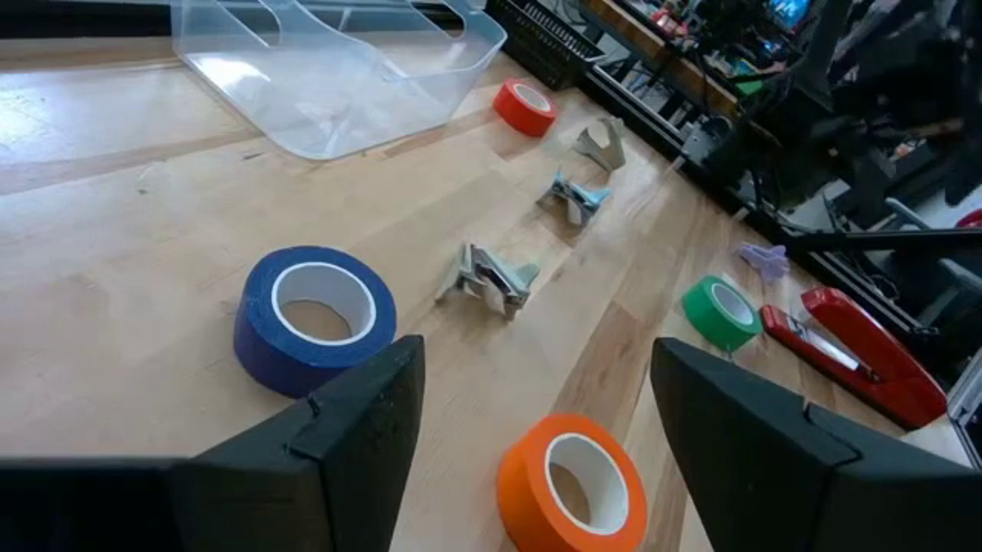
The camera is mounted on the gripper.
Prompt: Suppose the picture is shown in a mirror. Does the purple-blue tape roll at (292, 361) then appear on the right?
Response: yes

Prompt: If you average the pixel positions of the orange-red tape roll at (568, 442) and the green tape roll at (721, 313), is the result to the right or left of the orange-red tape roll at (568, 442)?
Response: right

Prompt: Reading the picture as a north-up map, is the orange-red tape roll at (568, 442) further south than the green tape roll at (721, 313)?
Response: yes

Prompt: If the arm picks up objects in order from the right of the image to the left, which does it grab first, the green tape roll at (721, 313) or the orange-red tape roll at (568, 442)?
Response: the green tape roll

